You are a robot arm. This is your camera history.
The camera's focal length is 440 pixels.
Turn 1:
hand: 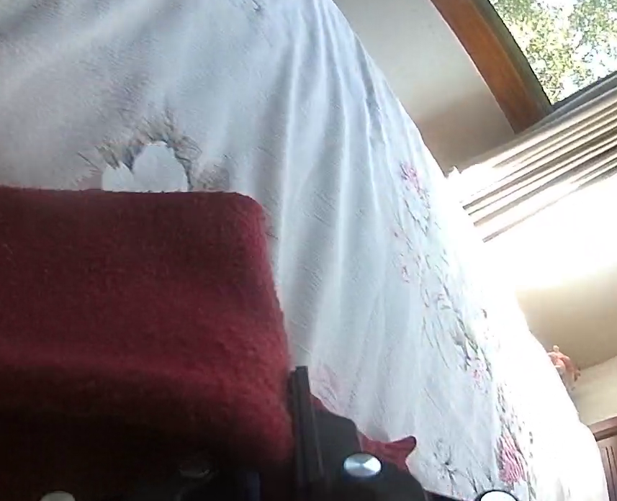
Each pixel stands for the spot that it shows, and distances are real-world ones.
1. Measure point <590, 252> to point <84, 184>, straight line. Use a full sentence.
The real-world distance between point <590, 252> and point <84, 184> is approximately 198.5 centimeters.
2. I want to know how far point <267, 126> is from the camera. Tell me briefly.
Point <267, 126> appears at a camera distance of 50.2 centimeters.
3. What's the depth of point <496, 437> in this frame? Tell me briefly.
The distance between the lens and point <496, 437> is 70.9 centimeters.
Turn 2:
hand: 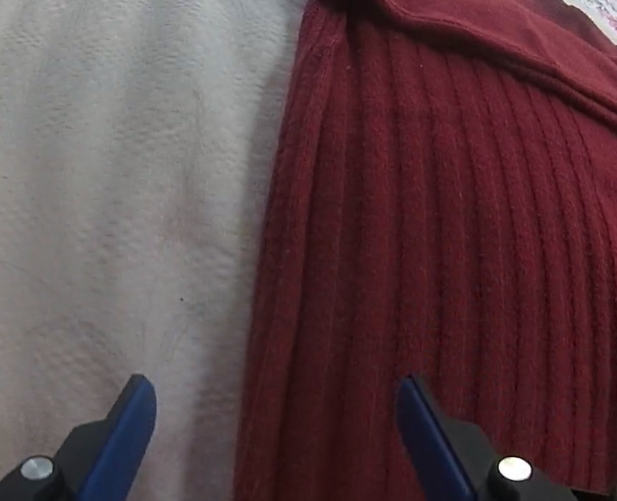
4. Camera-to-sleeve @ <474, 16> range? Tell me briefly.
The sleeve @ <474, 16> sits 30.8 centimeters from the camera.
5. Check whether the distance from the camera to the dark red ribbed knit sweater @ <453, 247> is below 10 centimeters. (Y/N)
N
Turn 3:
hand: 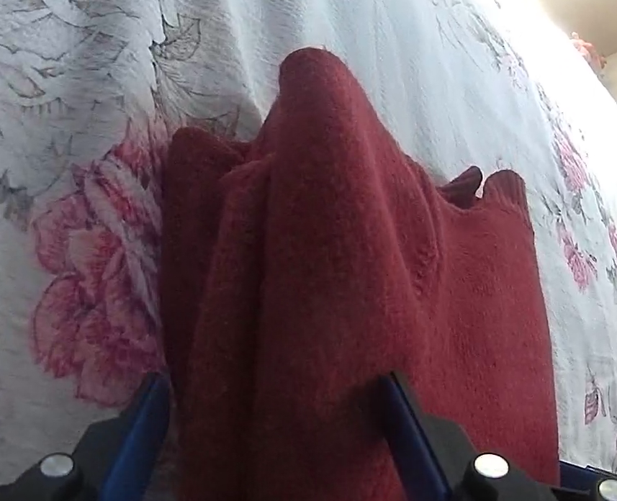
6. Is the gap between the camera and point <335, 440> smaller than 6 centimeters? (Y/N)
N
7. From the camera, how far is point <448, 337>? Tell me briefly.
The photo places point <448, 337> at a depth of 18.5 centimeters.
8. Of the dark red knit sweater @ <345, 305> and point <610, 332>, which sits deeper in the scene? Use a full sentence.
From the camera's viewpoint, the farther of the dark red knit sweater @ <345, 305> and point <610, 332> is point <610, 332>.
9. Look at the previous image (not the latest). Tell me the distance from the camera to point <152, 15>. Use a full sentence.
The estimated depth of point <152, 15> from the camera is 23.0 centimeters.
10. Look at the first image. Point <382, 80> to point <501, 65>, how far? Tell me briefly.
The distance from point <382, 80> to point <501, 65> is 76.8 centimeters.
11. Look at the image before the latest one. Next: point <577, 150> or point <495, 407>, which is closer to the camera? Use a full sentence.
Between point <577, 150> and point <495, 407>, the one more in the foreground is point <495, 407>.
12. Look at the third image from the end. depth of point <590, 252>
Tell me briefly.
The scene depth at point <590, 252> is 166.4 centimeters.
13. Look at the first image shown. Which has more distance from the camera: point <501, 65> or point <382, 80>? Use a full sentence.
Comparing point <501, 65> and point <382, 80>, the more distant object is point <501, 65>.
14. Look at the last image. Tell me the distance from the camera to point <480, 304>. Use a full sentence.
By my estimate, point <480, 304> is 21.0 centimeters from the camera.
